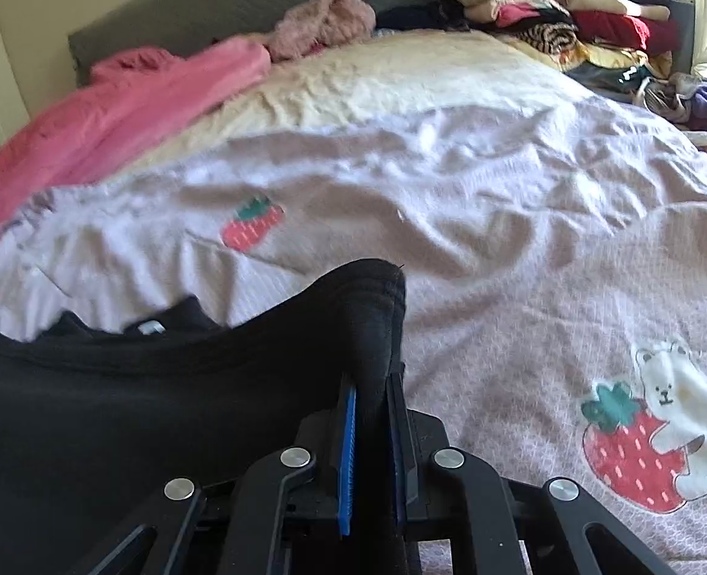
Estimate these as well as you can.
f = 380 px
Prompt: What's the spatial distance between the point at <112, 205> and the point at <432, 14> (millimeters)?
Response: About 1514 mm

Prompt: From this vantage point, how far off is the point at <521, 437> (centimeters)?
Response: About 13.9 cm

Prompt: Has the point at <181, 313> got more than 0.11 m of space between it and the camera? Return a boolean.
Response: True

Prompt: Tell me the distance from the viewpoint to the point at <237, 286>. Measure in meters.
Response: About 0.240 m

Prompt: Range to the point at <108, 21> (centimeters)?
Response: About 132.1 cm

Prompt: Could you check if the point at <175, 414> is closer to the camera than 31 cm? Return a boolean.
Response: True

